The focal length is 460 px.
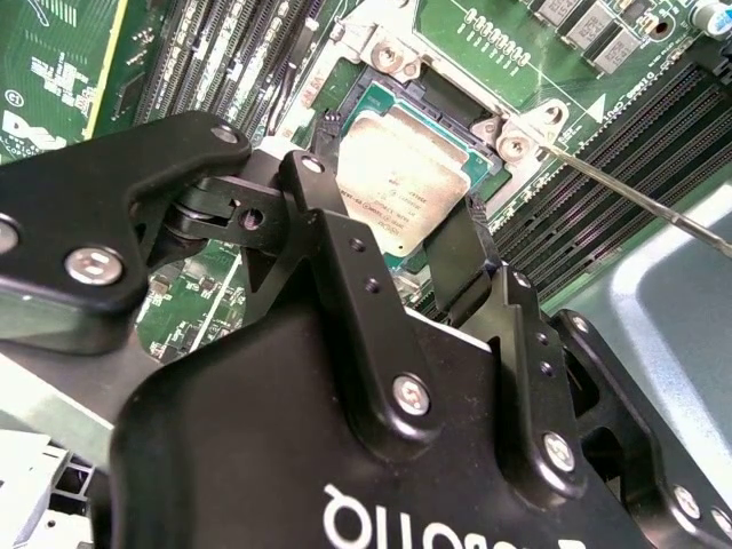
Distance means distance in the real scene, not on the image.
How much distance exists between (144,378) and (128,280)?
0.014 metres

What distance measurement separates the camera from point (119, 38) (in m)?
0.096

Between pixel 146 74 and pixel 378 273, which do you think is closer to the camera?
pixel 378 273

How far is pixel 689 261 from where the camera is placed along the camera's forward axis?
0.150 m

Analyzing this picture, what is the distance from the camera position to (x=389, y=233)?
15.4 cm

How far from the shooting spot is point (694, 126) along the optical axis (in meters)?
0.133

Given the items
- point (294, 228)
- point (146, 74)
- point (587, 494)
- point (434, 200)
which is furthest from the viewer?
point (434, 200)

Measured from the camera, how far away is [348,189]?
14.4 cm

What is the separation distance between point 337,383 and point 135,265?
0.035m

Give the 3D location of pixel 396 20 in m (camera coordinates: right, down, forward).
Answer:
(0.009, -0.066, 0.117)

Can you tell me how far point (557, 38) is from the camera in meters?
0.120

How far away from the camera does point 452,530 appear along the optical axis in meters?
0.061

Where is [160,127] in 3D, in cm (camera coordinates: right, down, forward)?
(-4.3, -3.1, 9.5)

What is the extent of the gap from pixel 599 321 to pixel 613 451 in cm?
7.5

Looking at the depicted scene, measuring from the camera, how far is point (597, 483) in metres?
0.082

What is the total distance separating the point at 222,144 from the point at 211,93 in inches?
1.58

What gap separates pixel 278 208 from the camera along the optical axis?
110 millimetres

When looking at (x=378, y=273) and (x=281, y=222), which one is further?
(x=281, y=222)

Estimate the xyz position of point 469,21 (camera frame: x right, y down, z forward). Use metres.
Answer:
(0.028, -0.066, 0.118)

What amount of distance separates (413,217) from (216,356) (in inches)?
3.84

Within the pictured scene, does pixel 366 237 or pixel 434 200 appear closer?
pixel 366 237

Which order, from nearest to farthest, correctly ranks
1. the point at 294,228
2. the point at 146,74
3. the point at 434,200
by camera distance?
the point at 294,228 < the point at 146,74 < the point at 434,200

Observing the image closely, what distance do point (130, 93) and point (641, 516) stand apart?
15.2 cm
